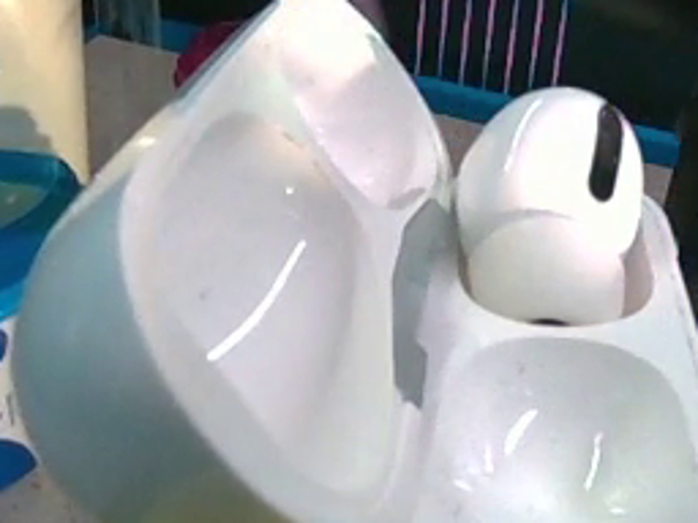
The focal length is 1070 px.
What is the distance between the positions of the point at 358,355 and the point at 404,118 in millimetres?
32

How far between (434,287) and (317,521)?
0.100 ft

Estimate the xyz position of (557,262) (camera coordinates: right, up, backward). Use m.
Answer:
(0.016, 0.000, -0.079)

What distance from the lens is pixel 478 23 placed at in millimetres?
786

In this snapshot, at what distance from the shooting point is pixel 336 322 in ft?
0.213

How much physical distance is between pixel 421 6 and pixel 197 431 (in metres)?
0.781

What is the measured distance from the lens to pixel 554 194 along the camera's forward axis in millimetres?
80

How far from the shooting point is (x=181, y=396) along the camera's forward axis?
0.046 metres

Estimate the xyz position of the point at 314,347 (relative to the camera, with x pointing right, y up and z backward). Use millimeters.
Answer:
(-2, -5, -61)

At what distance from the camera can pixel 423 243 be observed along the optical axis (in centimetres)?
8.2

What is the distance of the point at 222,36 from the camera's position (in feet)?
1.828

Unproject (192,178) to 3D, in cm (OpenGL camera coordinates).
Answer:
(-0.8, 0.5, -5.9)

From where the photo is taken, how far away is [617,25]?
0.736 meters

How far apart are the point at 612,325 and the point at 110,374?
0.129 ft

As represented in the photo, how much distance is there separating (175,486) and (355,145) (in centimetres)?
3.9

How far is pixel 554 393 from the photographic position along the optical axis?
7.0 centimetres

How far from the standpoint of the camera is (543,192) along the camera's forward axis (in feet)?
0.263

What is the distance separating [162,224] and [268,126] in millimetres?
19
